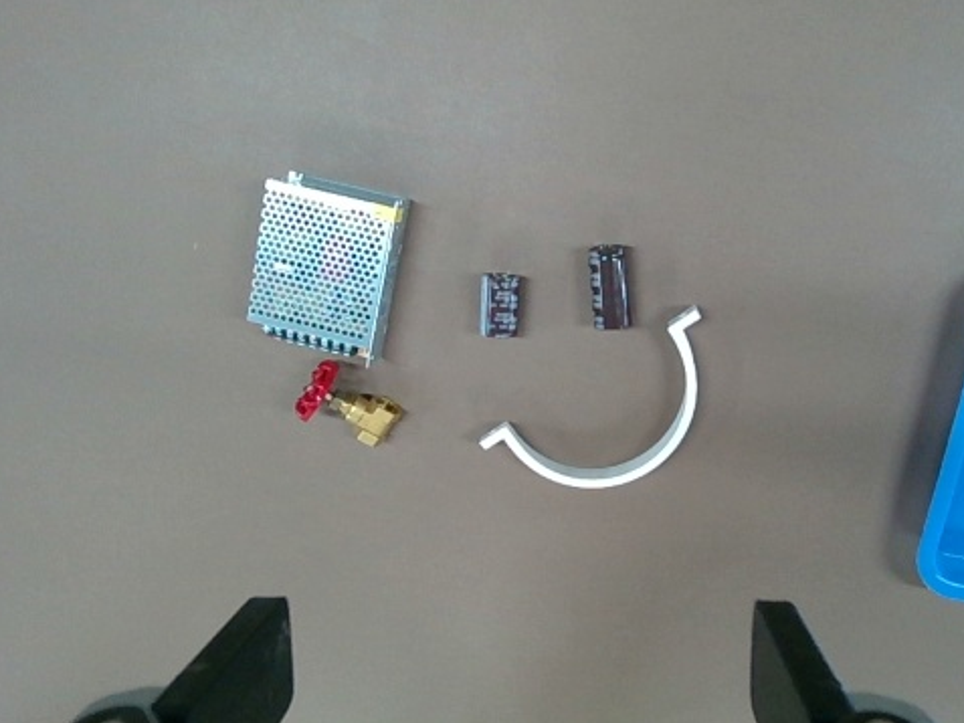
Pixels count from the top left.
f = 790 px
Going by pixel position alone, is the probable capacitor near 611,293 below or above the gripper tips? above
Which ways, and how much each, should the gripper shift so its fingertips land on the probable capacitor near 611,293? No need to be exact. right 0.04 m, up 0.07 m, forward 0.43 m
